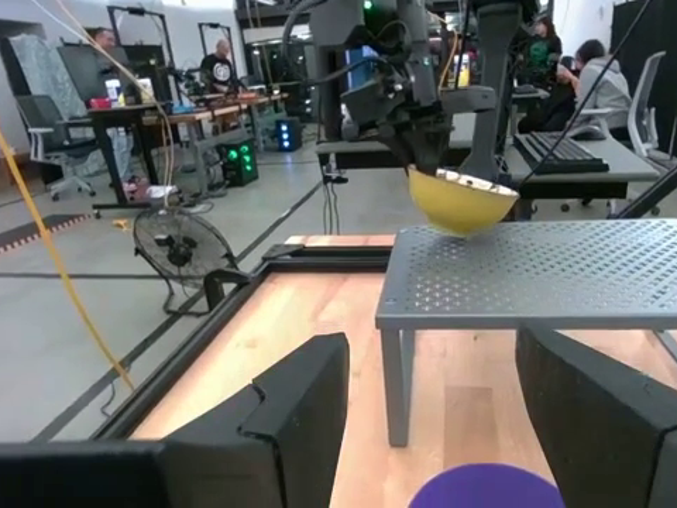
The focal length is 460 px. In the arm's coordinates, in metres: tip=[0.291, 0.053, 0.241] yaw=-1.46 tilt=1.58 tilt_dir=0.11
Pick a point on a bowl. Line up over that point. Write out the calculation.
Bowl: pixel (464, 202)
Where the gripper would land: below the picture
Offset right in the picture ≈ 0.061 m
Offset up in the picture ≈ 0.337 m
Picture right, in the arm's axes = (cos(yaw), sin(yaw)) = (cos(-1.46), sin(-1.46)) = (0.111, -0.994)
Picture up, in the arm's axes = (-sin(yaw), cos(yaw)) = (0.994, 0.111)
Move = offset right · picture right + offset up · picture up = 0.061 · (0.111, -0.994) + 0.337 · (0.994, 0.111) = (0.342, -0.023) m
Goal = tip + move = (0.291, 0.053) + (0.342, -0.023) = (0.633, 0.030) m
Length of the move = √(0.342² + (-0.023)²) = 0.343 m
Lined up to begin with (within 0.02 m)? 0.343 ≥ 0.02, so no
